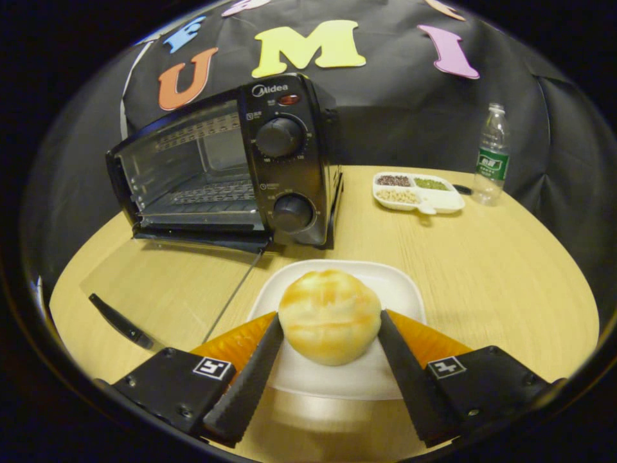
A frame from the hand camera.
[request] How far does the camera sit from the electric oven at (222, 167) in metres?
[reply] 0.400
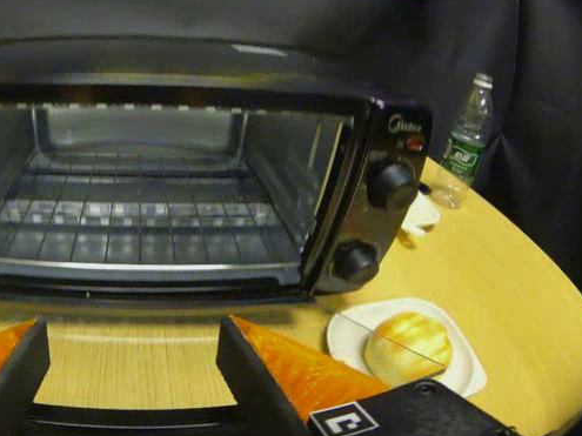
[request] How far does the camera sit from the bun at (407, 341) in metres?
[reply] 0.244
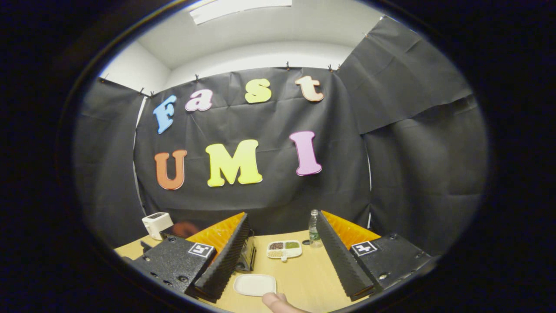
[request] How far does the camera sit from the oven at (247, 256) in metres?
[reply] 0.400
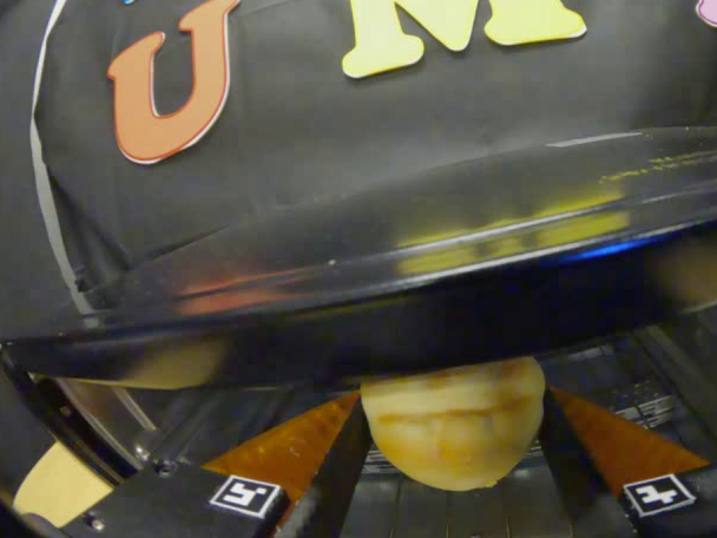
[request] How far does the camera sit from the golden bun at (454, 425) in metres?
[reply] 0.107
